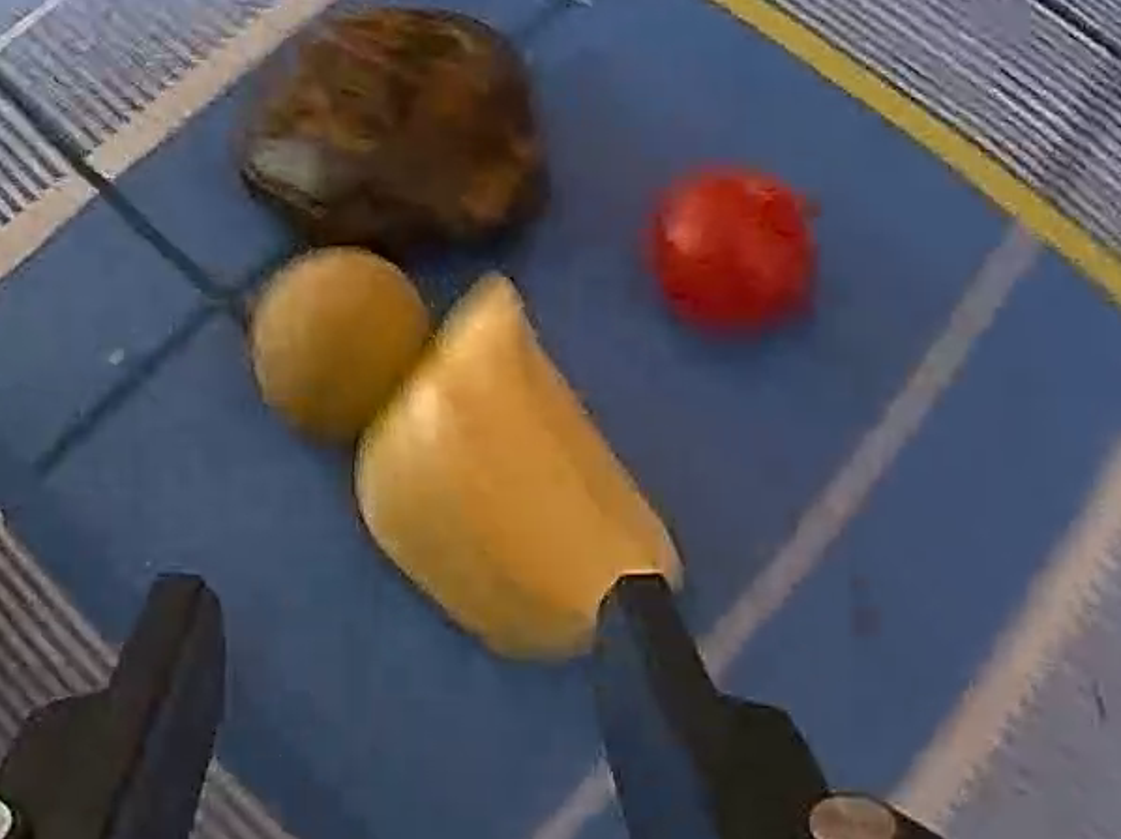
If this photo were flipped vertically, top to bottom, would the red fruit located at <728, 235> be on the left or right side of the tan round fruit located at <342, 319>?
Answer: right
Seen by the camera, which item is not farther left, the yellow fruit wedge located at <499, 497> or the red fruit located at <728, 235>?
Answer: the red fruit
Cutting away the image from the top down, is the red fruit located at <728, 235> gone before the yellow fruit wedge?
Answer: yes
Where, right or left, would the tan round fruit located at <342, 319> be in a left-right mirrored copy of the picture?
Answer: right
